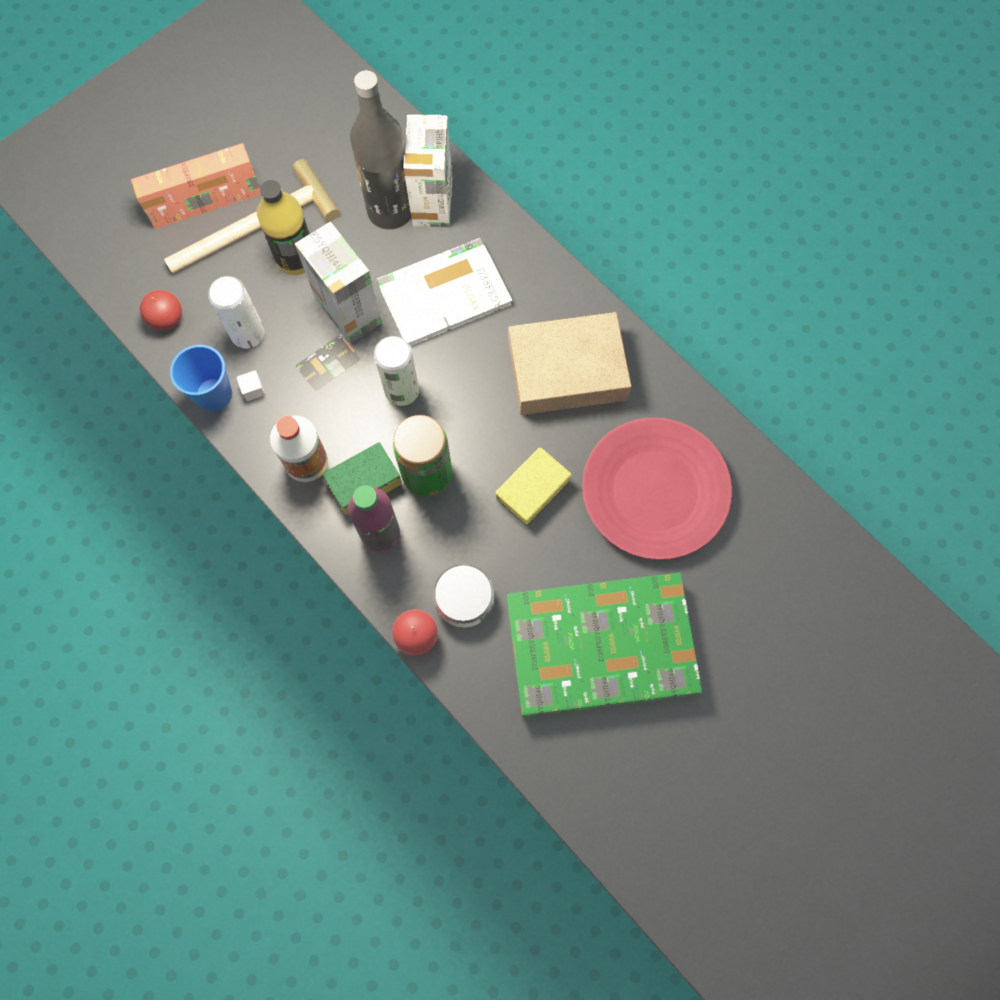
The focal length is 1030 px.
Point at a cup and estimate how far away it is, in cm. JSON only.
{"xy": [202, 376], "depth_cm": 155.8}
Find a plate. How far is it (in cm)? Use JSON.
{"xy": [657, 488], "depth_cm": 151.3}
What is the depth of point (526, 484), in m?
1.49
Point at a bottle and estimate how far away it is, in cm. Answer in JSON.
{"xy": [379, 157], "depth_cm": 147.7}
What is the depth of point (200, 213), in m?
1.66
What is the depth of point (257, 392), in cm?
155.1
